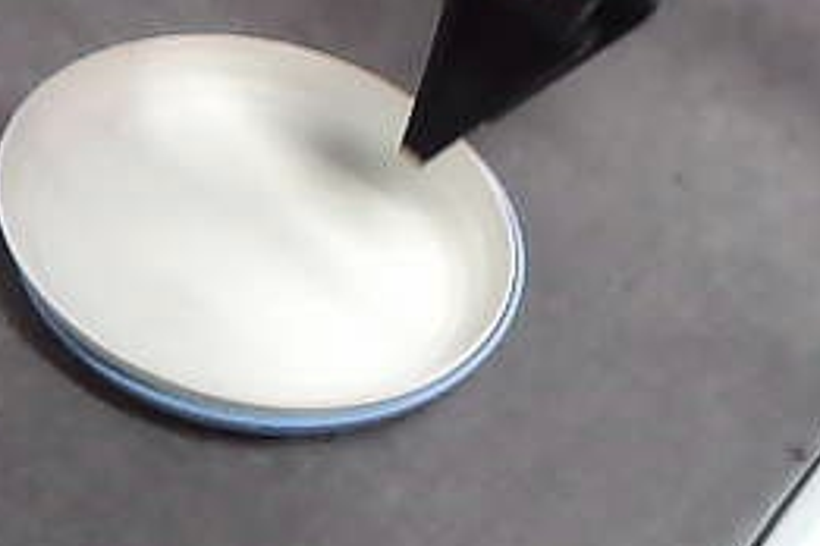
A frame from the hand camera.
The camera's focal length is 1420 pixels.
- Let me know the depth of the white plate. Give it in cm. Just the number.
= 59
- Before the grasp: does the white plate fit within a 40 cm grip aperture?
= yep
